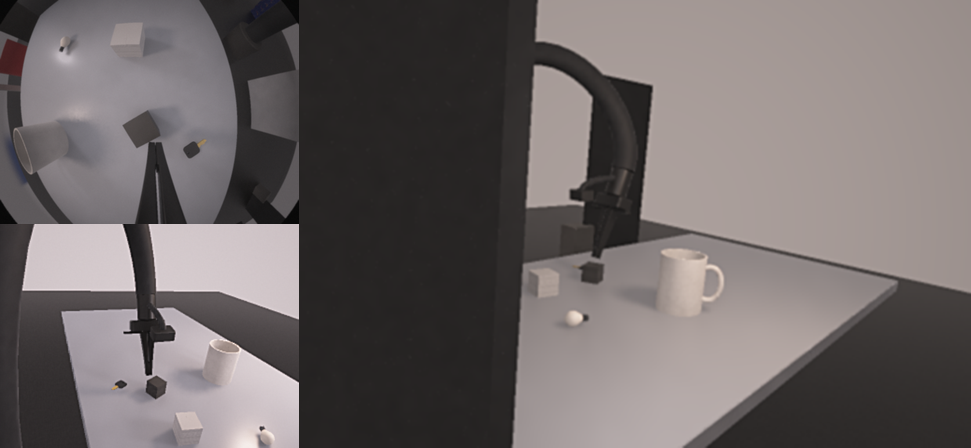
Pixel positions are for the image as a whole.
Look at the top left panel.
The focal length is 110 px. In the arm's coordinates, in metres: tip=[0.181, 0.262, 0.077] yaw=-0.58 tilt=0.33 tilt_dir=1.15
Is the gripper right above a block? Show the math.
Block: at (142, 129)
Spot straight below the gripper: (154, 136)
Gap right in the image ~ -0.018 m
Gap up in the image ~ 0.020 m
Image right, in the arm's axes = (cos(yaw), sin(yaw)) = (cos(-0.58), sin(-0.58)) = (0.836, -0.548)
Image up, in the arm's axes = (-sin(yaw), cos(yaw)) = (0.548, 0.836)
Move = gap right * image right + gap up * image up = -0.018 * (0.836, -0.548) + 0.020 * (0.548, 0.836) = (-0.004, 0.027) m
Target = tip + move = (0.181, 0.262) + (-0.004, 0.027) = (0.177, 0.289) m
Length of the move = sqrt((-0.004)**2 + 0.027**2) = 0.027 m
Lined up (within 0.02 m)? 0.027 >= 0.02, so no
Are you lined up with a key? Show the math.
Key: at (193, 148)
Spot straight below the gripper: (154, 136)
Gap right in the image ~ 0.071 m
Gap up in the image ~ -0.022 m
Image right, in the arm's axes = (cos(yaw), sin(yaw)) = (cos(-0.58), sin(-0.58)) = (0.836, -0.548)
Image up, in the arm's axes = (-sin(yaw), cos(yaw)) = (0.548, 0.836)
Move = gap right * image right + gap up * image up = 0.071 * (0.836, -0.548) + (-0.022) * (0.548, 0.836) = (0.047, -0.057) m
Target = tip + move = (0.181, 0.262) + (0.047, -0.057) = (0.228, 0.205) m
Length of the move = sqrt(0.047**2 + (-0.057)**2) = 0.074 m
Lined up (within 0.02 m)? 0.074 >= 0.02, so no
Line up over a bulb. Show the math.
Bulb: at (64, 43)
Spot straight below the gripper: (154, 136)
Gap right in the image ~ -0.210 m
Gap up in the image ~ 0.194 m
Image right, in the arm's axes = (cos(yaw), sin(yaw)) = (cos(-0.58), sin(-0.58)) = (0.836, -0.548)
Image up, in the arm's axes = (-sin(yaw), cos(yaw)) = (0.548, 0.836)
Move = gap right * image right + gap up * image up = -0.210 * (0.836, -0.548) + 0.194 * (0.548, 0.836) = (-0.069, 0.277) m
Target = tip + move = (0.181, 0.262) + (-0.069, 0.277) = (0.112, 0.539) m
Length of the move = sqrt((-0.069)**2 + 0.277**2) = 0.285 m
Lined up before moving (within 0.02 m)? 0.285 >= 0.02, so no
